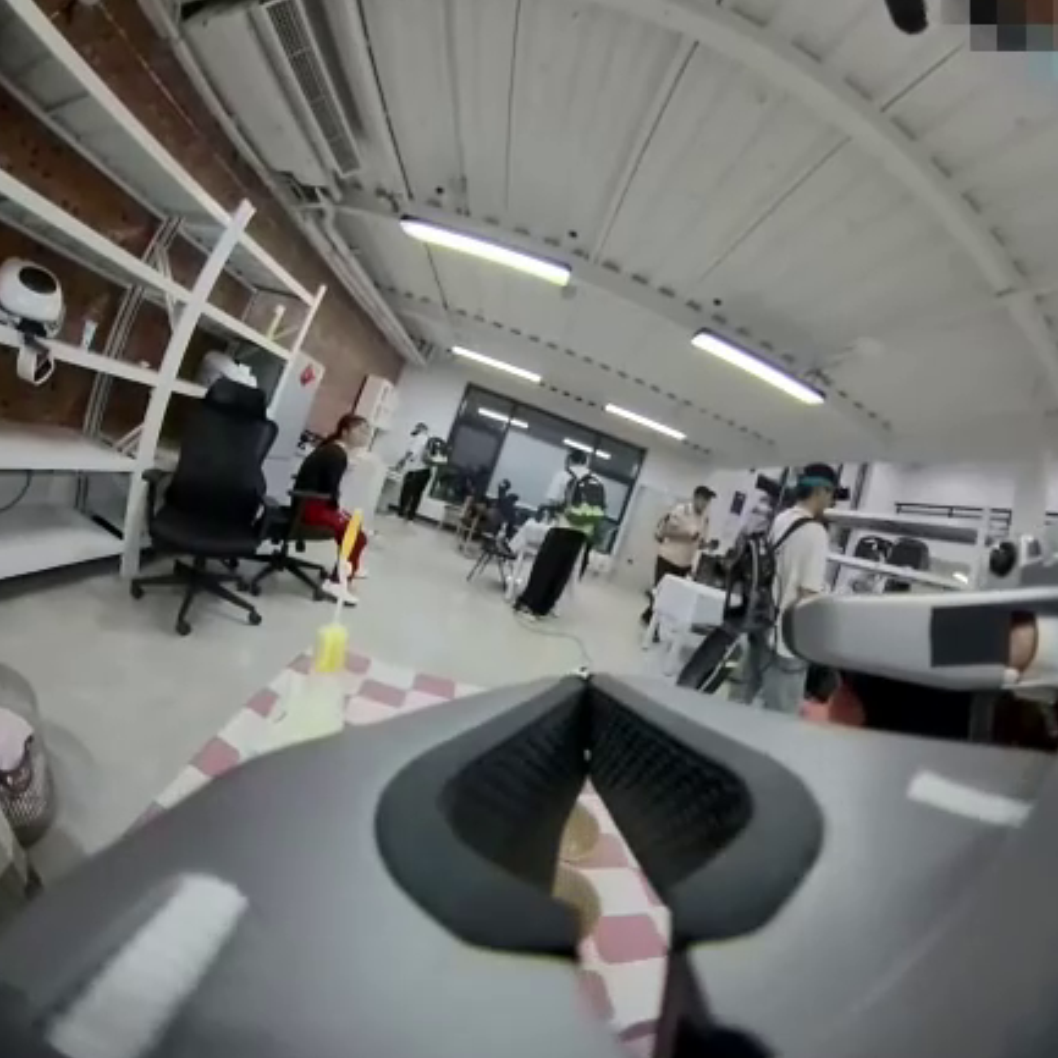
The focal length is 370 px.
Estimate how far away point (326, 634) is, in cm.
49.1
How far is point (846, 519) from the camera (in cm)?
303.3
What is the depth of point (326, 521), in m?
1.956
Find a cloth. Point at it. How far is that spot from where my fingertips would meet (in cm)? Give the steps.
Where the fingertips would meet: pixel (603, 670), depth: about 11.0 cm
Cloth: pixel (560, 546), depth: about 309.0 cm
Ahead = object depth - fingertip depth = 309.0 - 11.0 = 298.0 cm
Right of the fingertips: about -15.6 cm
Down from the fingertips: about 32.5 cm
Distance = sqrt(ahead^2 + right^2 + down^2) = sqrt(298.0^2 + (-15.6)^2 + 32.5^2) = 300.2 cm
